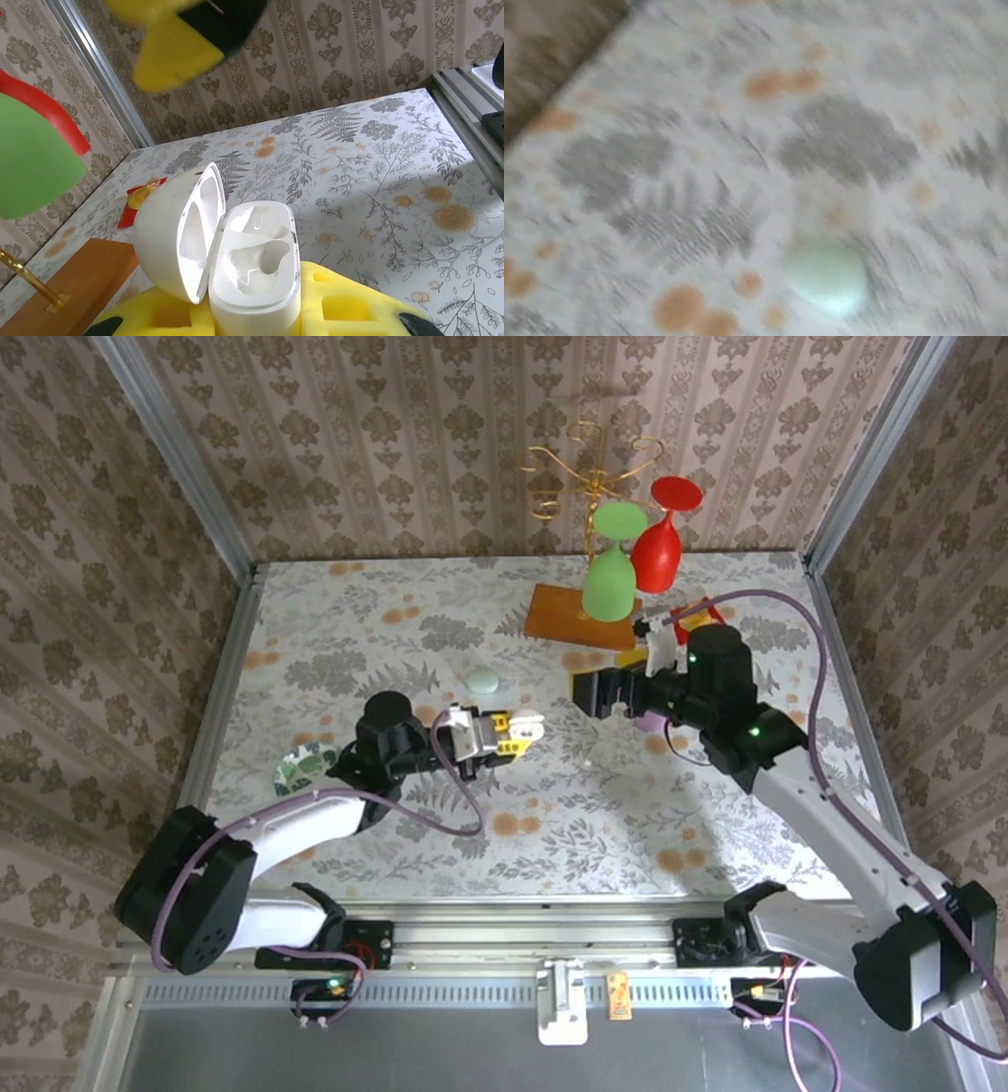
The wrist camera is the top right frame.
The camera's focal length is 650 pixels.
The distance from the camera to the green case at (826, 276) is 41 cm.
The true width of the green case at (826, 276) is 6 cm.
